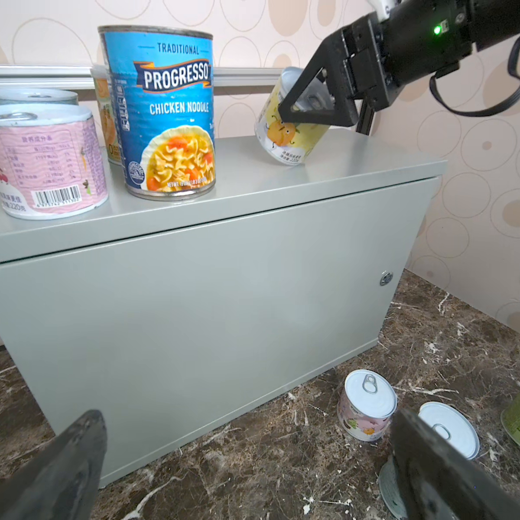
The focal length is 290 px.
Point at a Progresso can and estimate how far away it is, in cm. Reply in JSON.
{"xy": [172, 113], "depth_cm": 21.5}
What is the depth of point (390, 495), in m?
0.386
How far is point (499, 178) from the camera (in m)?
0.659
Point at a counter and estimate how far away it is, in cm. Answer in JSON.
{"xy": [236, 468], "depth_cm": 40.4}
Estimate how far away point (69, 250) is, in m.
0.221
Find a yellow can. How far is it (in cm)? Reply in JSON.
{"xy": [289, 140], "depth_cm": 31.6}
